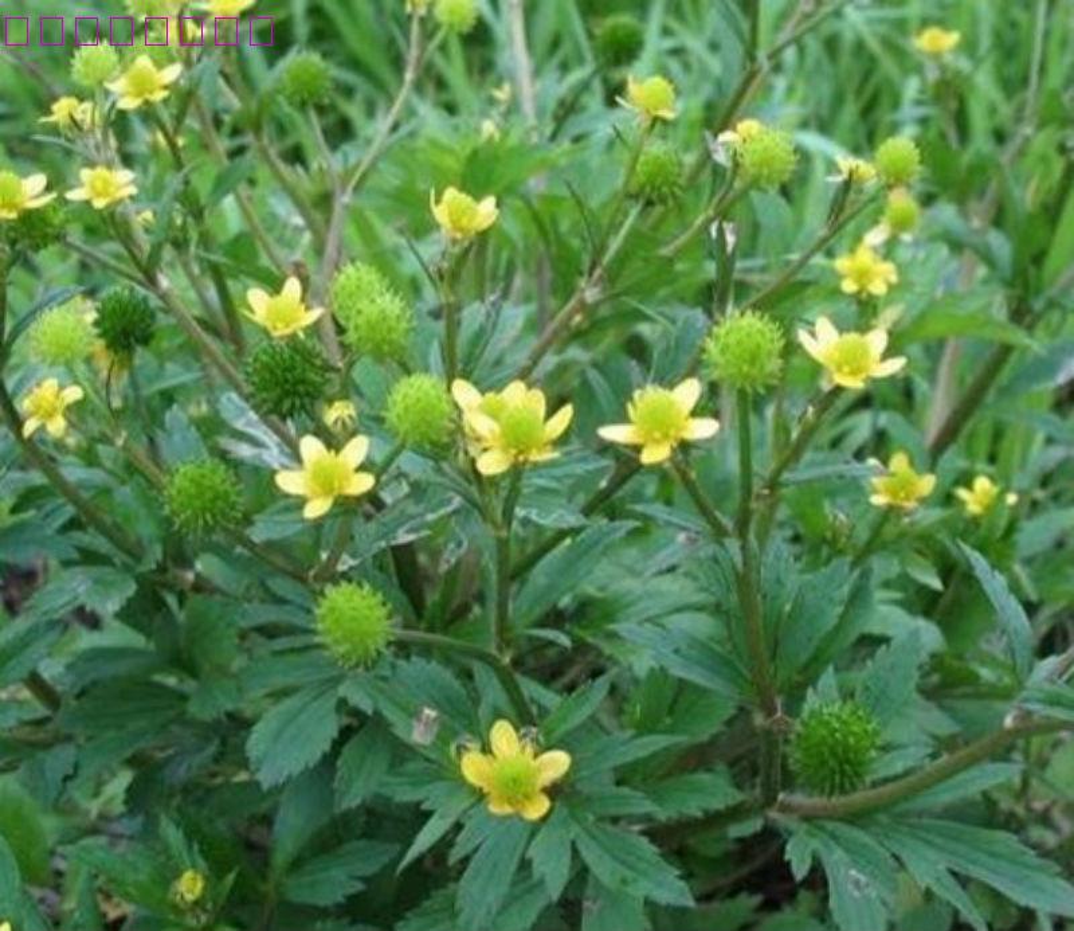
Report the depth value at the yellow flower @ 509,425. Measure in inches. 14.6 inches
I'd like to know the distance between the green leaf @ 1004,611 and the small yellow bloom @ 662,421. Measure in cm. 6.0 centimetres
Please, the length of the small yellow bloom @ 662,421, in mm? 15 millimetres
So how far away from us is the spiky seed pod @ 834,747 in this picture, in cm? 39.3 centimetres
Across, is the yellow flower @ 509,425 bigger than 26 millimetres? nope
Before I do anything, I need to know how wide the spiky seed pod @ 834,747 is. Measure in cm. 1.1 centimetres
